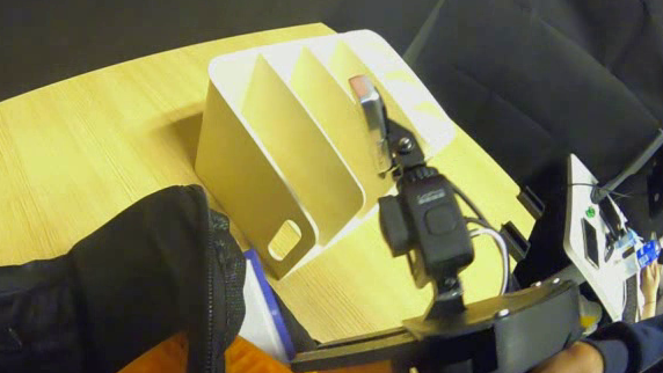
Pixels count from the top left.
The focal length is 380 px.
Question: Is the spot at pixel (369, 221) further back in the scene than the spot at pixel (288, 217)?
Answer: Yes

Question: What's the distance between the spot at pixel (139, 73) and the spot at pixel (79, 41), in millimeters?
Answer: Around 149 mm

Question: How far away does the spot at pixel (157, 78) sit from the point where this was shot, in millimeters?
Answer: Around 590 mm

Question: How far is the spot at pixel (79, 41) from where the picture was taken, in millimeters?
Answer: Around 438 mm

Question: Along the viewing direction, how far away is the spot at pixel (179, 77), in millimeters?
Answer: Around 615 mm

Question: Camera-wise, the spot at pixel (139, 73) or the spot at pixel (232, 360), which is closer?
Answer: The spot at pixel (232, 360)

